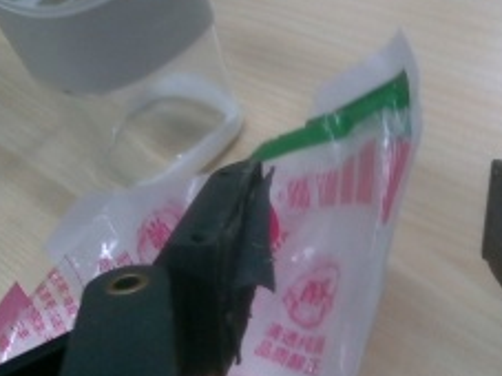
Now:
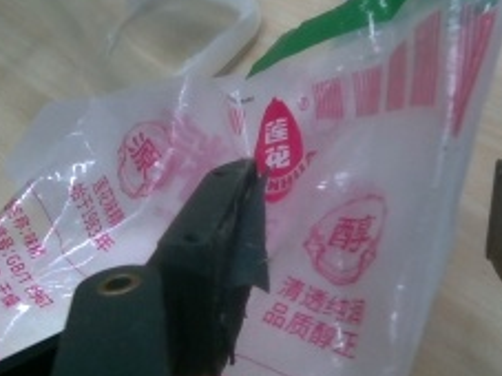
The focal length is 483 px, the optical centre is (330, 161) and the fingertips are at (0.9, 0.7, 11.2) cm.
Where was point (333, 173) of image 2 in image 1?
[302, 248]
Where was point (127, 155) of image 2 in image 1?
[145, 236]
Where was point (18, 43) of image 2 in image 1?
[29, 135]
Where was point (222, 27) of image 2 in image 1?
[210, 127]
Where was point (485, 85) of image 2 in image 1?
[403, 190]
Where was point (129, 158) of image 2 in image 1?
[147, 237]
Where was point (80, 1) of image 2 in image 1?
[102, 110]
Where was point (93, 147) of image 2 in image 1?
[116, 228]
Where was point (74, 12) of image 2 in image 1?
[95, 119]
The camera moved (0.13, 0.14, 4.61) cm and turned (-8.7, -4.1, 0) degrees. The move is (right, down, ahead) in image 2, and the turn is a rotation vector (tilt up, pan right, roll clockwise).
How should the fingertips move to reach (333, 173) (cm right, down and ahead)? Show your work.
Same point in image 1: (302, 248)
Lens distortion: small
Corrected for the turn = (302, 248) rotated by (8.7, 4.1, 0) degrees = (337, 174)
Disparity in x = 337 - 333 = 4 px, too small to triangulate
Depth ~ 12.0 cm
Right of the camera = (x - centre x) * depth / focal length = (333 - 330) * 12.0 / 483 = 0.1 cm
Down from the camera = (y - centre y) * depth / focal length = (173 - 161) * 12.0 / 483 = 0.3 cm
From the fingertips = (right, down, depth) - fingertips = (0.1, 0.3, 12.0) - (0.9, 0.7, 11.2) = (-0.8, -0.4, 0.8) cm
Between the fingers? maybe
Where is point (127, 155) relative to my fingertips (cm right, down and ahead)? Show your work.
Same point in image 1: (145, 236)
Lens distortion: small
Corrected for the turn = (145, 236) rotated by (8.7, 4.1, 0) degrees = (186, 161)
Disparity in x = 186 - 127 = 59 px
Pixels from centre = 186 - 330 = -144 px
Depth = (focal length * move right - pixels from centre * move ahead) / disparity = (483 * 0.13 - (-144) * 4.61) / 59 = (62.79 - (-663.84)) / 59 = 726.63 / 59 = 12.3 cm
Right of the camera = (x - centre x) * depth / focal length = (127 - 330) * 12.3 / 483 = -5.2 cm
Down from the camera = (y - centre y) * depth / focal length = (155 - 161) * 12.3 / 483 = -0.2 cm
From the fingertips = (right, down, depth) - fingertips = (-5.2, -0.2, 12.3) - (0.9, 0.7, 11.2) = (-6.1, -0.9, 1.1) cm
Between the fingers? no
